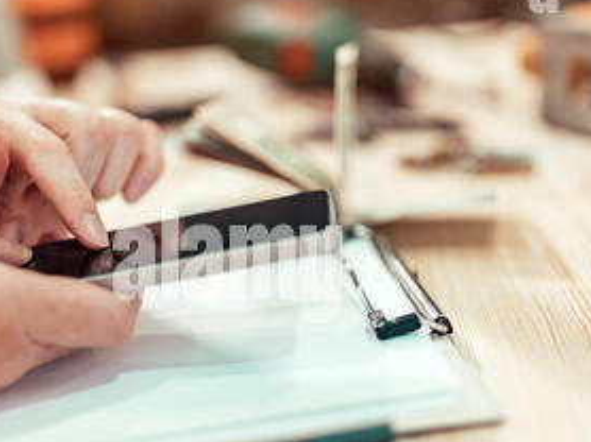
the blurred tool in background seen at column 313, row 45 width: 7.0 centimetres
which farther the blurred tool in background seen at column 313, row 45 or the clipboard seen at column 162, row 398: the blurred tool in background
